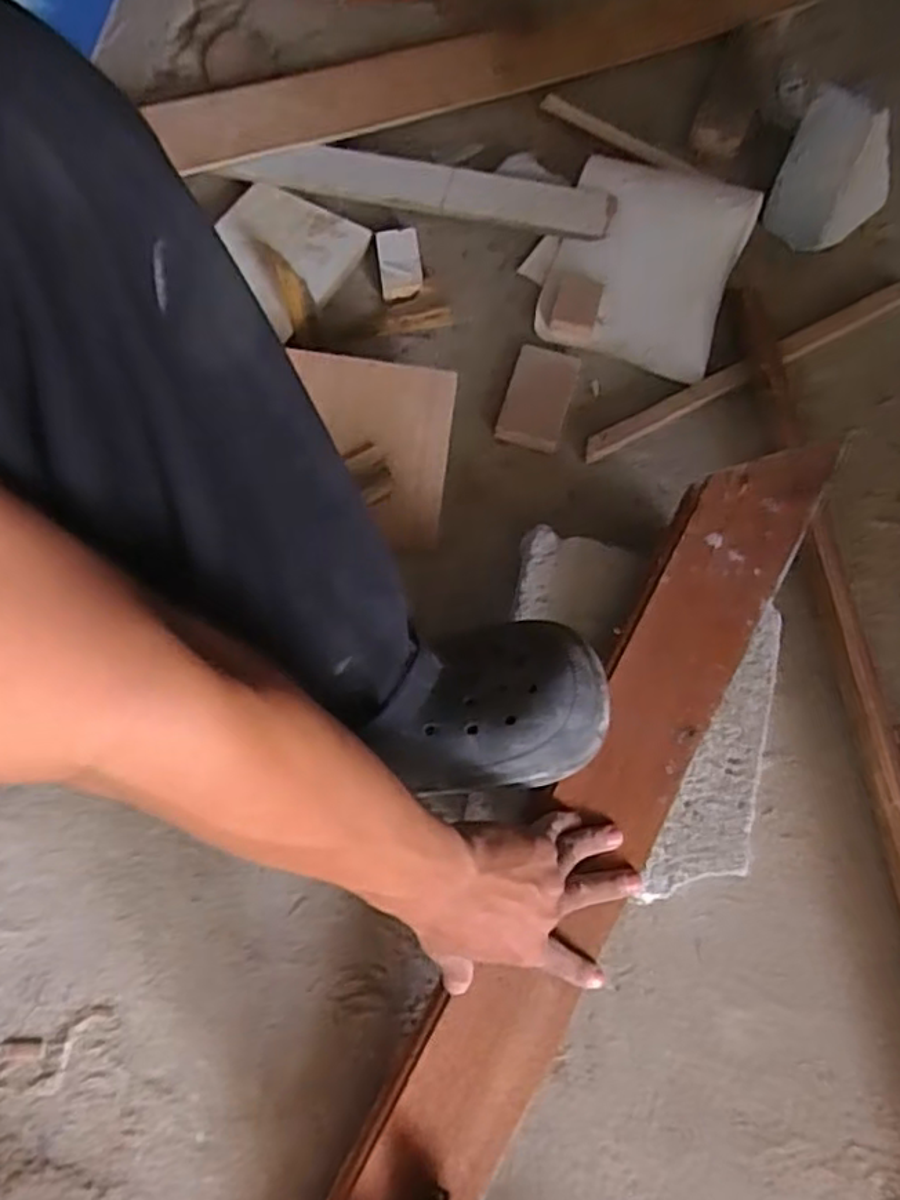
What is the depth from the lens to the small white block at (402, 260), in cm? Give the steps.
Edge pixels: (395, 228), (404, 300)
Actual size across the line of sight: about 7.1 cm
Apparent size = sqrt((404 - 395)^2 + (300 - 228)^2) = 73 px
Focal length: about 810 px
Distance from the camera = focal length * actual size / apparent size = 810 * 7.1 / 73 = 78.8 cm
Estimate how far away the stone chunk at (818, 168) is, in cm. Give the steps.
Edge pixels: (863, 96), (796, 251)
Actual size across the line of sight: about 16.4 cm
Apparent size = sqrt((863 - 796)^2 + (251 - 96)^2) = 169 px
Distance from the camera = focal length * actual size / apparent size = 810 * 16.4 / 169 = 78.6 cm
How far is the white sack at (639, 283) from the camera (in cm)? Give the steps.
Edge pixels: (678, 171), (617, 360)
Actual size across the line of sight: about 19.0 cm
Apparent size = sqrt((678 - 617)^2 + (360 - 171)^2) = 199 px
Distance from the camera = focal length * actual size / apparent size = 810 * 19.0 / 199 = 77.3 cm
